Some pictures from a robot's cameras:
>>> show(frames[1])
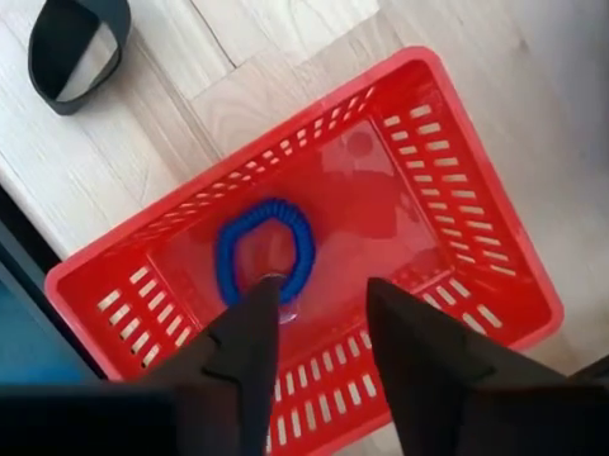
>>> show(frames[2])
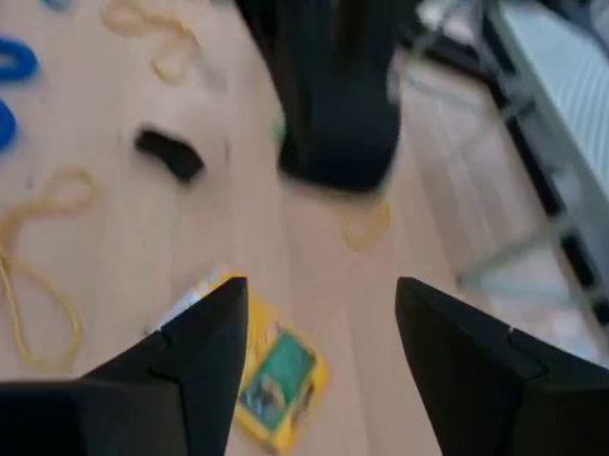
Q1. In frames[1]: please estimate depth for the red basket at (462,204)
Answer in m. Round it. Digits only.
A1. 0.16

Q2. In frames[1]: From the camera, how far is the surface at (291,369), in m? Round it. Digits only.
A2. 0.20

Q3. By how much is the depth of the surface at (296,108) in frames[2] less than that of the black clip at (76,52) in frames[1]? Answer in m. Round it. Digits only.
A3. 0.07

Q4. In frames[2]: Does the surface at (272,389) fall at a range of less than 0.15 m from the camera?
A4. no

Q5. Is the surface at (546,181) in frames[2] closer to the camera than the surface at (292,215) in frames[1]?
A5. no

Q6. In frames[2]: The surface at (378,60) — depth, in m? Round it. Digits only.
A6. 0.10

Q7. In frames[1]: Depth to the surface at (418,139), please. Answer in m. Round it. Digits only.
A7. 0.16

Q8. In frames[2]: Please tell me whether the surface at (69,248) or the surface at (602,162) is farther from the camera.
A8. surface at (602,162)

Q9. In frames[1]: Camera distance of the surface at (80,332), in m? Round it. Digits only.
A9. 0.14

